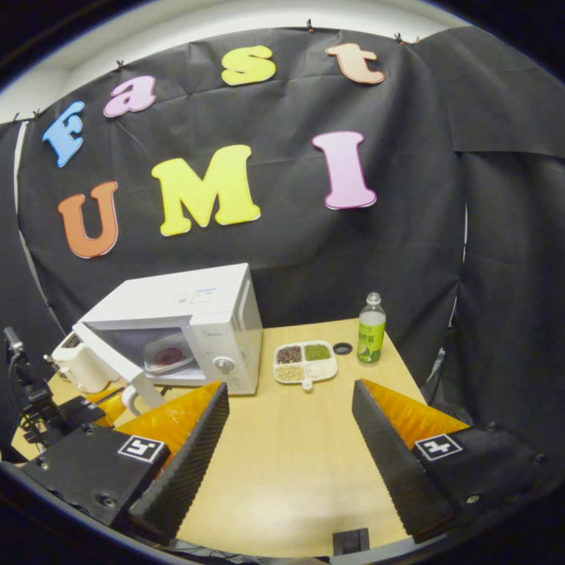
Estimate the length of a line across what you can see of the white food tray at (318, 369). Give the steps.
True size ≈ 16.1 cm
Opposite edges: (273, 365), (337, 365)
Apparent size = 337 − 273 = 64 px
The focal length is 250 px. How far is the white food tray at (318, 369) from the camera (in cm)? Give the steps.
Distance from the camera = focal length × true size ÷ apparent size = 250 × 16.1 ÷ 64 = 62.9 cm
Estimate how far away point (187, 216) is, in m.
0.786
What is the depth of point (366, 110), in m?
0.588
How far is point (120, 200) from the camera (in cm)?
72.6
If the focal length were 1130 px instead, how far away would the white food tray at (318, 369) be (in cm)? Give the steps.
Distance from the camera = focal length × true size ÷ apparent size = 1130 × 16.1 ÷ 64 = 284.3 cm
